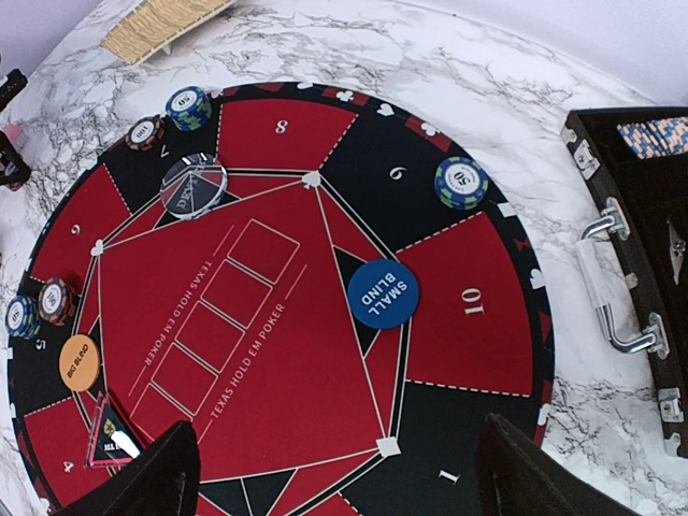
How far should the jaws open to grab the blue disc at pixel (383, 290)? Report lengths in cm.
4.8 cm
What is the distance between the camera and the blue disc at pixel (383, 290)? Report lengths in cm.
24.8 cm
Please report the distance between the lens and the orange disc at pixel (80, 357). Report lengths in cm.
25.1 cm
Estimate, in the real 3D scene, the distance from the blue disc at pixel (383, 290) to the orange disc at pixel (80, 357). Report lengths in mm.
253 mm
